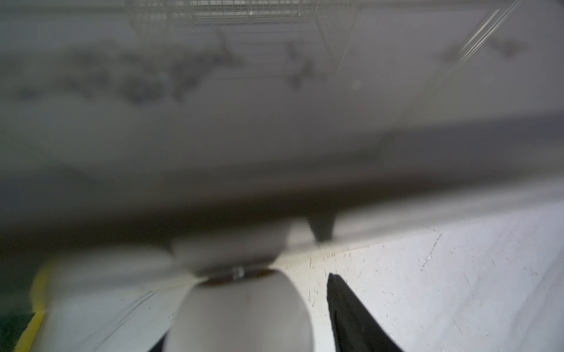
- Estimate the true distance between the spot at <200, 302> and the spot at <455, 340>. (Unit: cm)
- Approx. 25.0cm
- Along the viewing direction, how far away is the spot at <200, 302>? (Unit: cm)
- Approx. 19.0cm
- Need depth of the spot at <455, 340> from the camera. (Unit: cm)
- Approx. 19.3cm
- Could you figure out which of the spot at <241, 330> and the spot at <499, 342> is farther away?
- The spot at <499, 342>
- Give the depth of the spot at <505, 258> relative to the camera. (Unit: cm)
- Approx. 22.8cm
